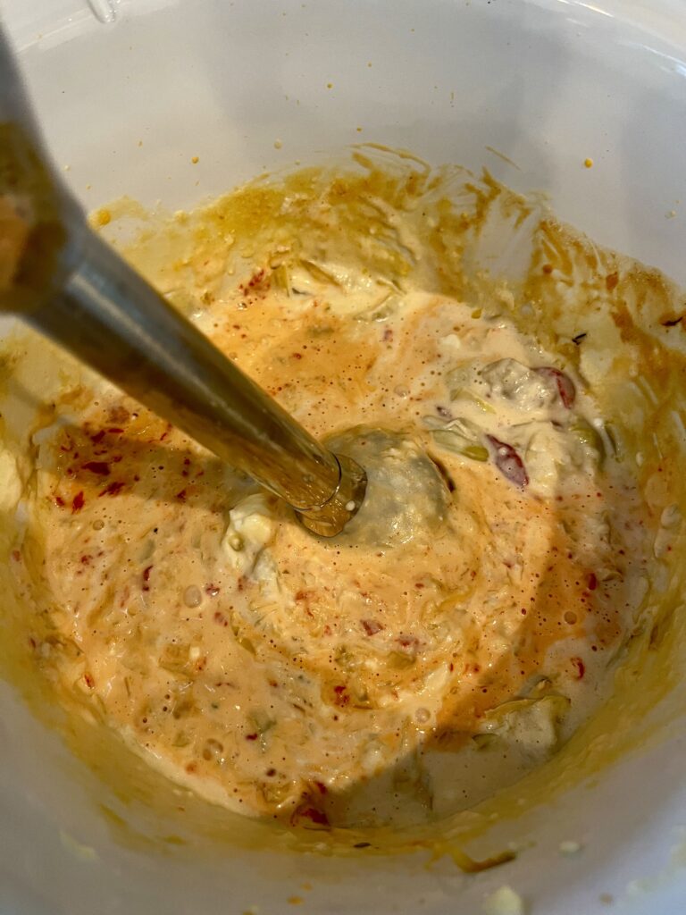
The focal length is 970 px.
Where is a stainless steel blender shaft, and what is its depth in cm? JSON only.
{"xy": [195, 385], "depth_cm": 27.8}
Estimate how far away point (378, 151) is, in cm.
41.6
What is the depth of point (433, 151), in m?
0.410
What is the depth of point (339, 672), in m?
0.388
